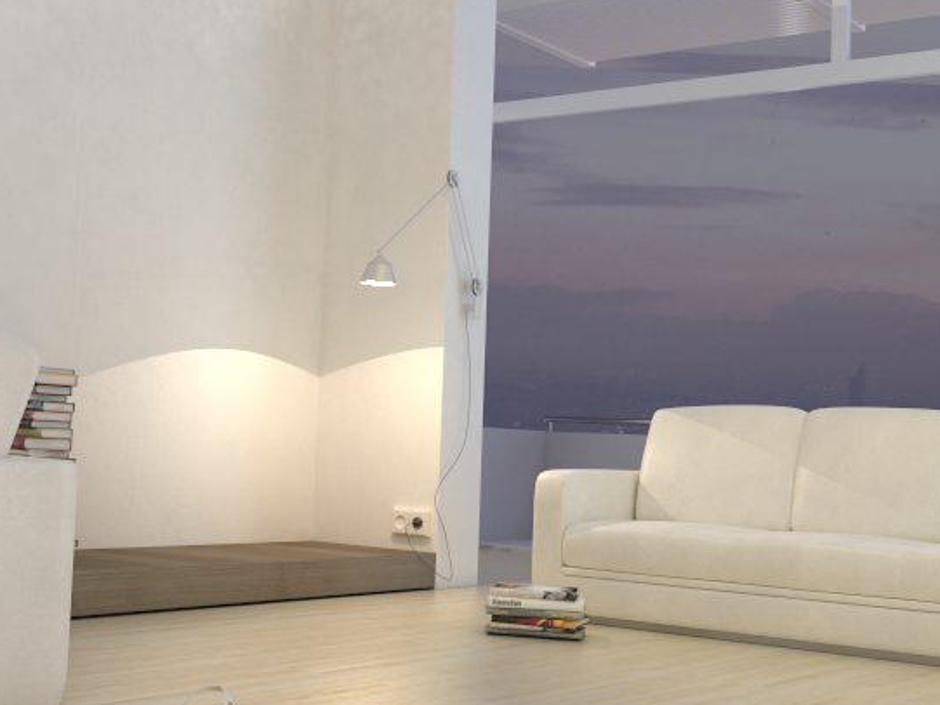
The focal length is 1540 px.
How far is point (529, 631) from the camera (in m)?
5.365
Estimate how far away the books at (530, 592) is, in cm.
538.6
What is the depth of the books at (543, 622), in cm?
536.9
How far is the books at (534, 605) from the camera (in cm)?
538.2
